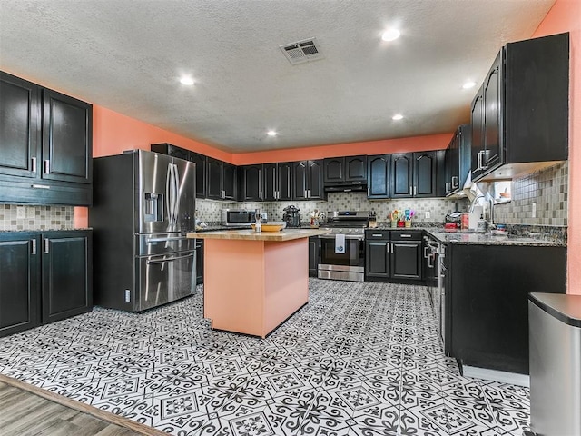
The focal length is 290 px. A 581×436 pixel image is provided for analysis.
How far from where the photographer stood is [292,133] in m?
5.14

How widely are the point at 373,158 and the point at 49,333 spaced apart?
17.0 ft

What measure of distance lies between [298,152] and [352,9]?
4282mm

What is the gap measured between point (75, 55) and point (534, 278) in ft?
13.2

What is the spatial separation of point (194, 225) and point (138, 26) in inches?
101

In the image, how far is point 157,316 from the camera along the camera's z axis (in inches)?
132

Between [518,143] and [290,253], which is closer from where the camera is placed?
[518,143]

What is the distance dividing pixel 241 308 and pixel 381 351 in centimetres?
129

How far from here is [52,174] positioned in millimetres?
3070

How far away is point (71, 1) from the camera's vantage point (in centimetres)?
197

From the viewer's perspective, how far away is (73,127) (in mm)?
3270

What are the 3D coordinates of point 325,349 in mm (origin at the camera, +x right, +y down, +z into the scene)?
(292, 1095, 2451)

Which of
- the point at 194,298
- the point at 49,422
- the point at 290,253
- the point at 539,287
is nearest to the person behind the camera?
the point at 49,422

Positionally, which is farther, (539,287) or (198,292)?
(198,292)

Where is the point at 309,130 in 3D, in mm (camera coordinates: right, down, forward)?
(315, -1484, 4973)

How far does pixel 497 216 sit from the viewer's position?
3.26 meters

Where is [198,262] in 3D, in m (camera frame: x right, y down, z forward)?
(-1.47, 0.70, 4.68)

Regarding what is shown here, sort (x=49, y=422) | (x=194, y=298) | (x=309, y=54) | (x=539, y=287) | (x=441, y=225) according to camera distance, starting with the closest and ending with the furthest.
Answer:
1. (x=49, y=422)
2. (x=539, y=287)
3. (x=309, y=54)
4. (x=194, y=298)
5. (x=441, y=225)

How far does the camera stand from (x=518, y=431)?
1495mm

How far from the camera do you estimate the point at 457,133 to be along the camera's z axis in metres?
3.96

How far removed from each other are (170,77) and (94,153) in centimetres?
160

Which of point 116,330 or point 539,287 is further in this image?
point 116,330

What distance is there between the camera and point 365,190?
18.6ft
